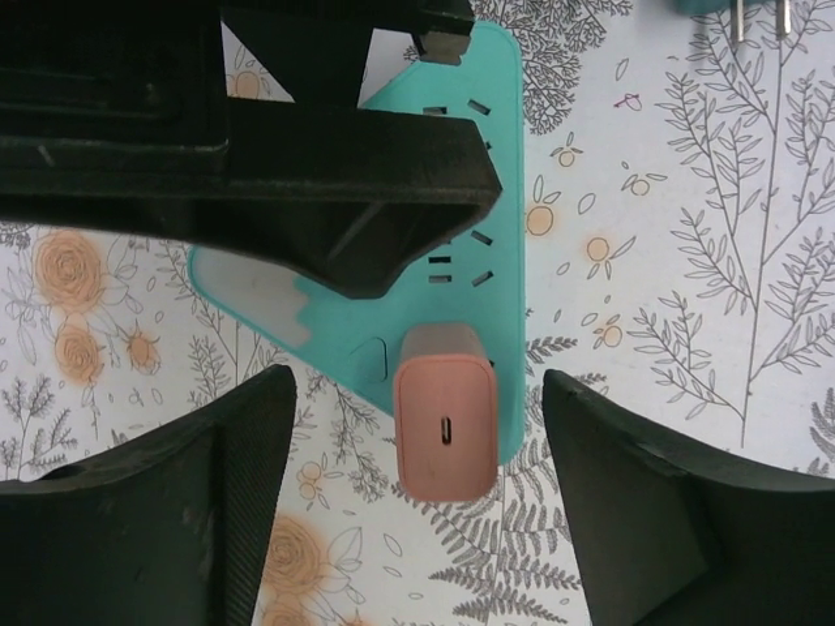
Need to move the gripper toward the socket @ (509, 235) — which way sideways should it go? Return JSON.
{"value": "right"}

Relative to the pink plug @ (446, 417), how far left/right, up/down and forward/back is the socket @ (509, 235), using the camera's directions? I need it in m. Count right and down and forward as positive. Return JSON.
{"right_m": 0.023, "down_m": -0.054, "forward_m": 0.034}

